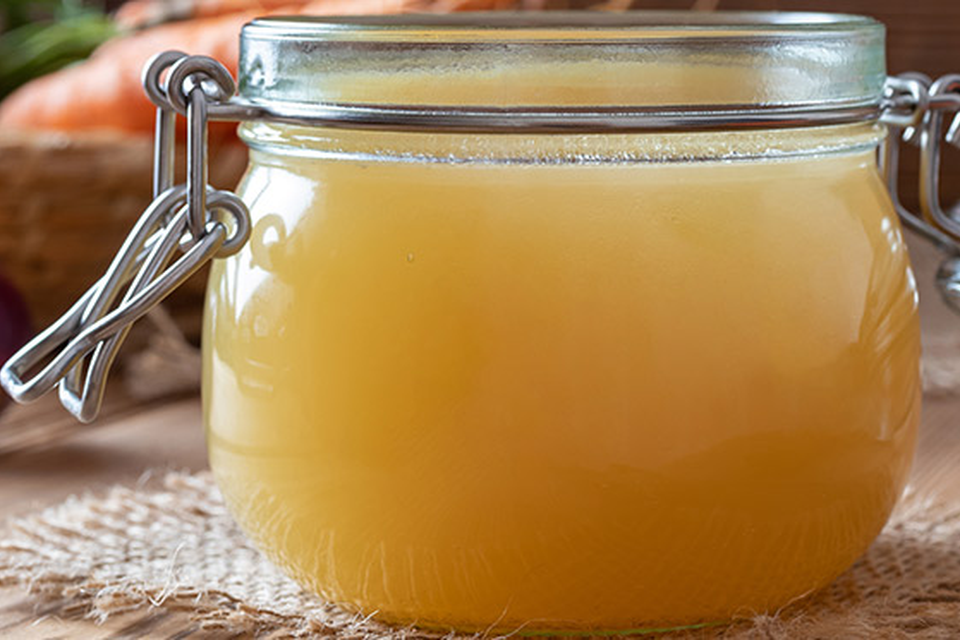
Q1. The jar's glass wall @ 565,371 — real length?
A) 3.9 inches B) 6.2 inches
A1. A

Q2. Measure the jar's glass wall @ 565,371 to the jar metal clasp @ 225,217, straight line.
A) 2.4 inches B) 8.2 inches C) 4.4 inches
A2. A

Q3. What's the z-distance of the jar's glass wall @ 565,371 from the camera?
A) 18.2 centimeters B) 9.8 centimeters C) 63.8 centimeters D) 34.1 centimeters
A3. D

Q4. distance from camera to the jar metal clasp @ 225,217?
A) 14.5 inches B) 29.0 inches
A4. A

